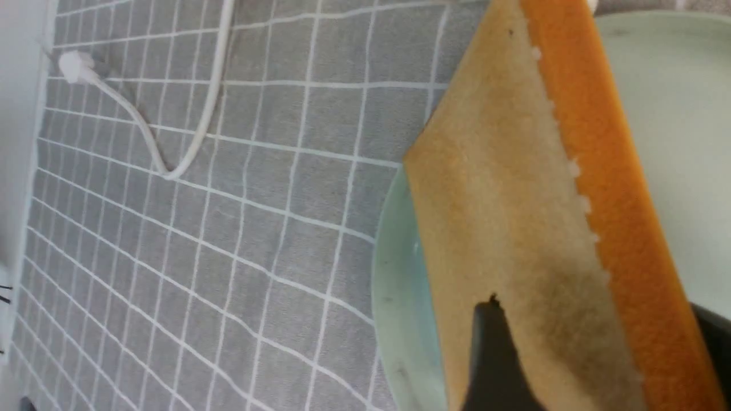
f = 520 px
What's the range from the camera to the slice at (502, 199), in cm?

Around 12.2 centimeters.

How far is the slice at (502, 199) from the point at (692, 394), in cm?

Around 5.6 centimeters.

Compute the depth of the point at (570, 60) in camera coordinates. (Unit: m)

Around 0.094 meters.

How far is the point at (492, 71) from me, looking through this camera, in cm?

Around 12.0 centimeters.

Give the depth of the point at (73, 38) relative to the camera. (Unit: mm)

Around 616 millimeters.

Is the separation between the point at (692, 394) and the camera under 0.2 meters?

Yes.

